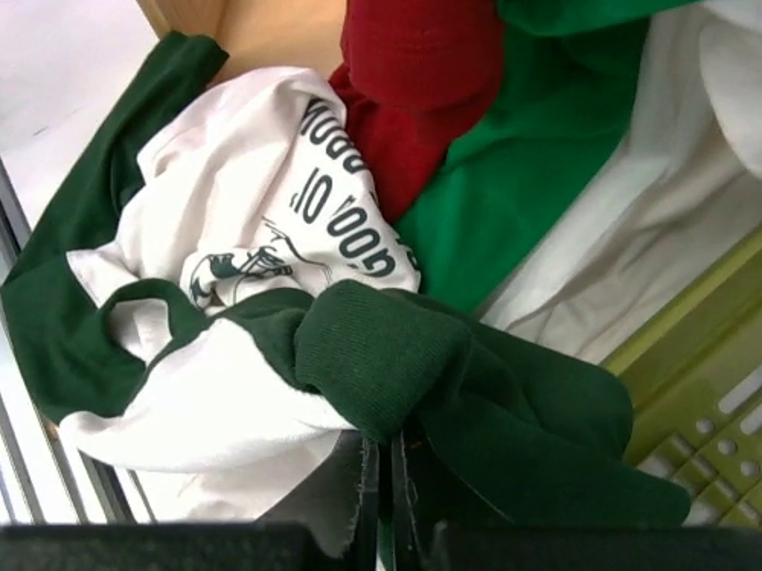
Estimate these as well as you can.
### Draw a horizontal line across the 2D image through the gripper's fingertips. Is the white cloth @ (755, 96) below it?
No.

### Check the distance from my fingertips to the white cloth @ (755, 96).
14.1 cm in a straight line.

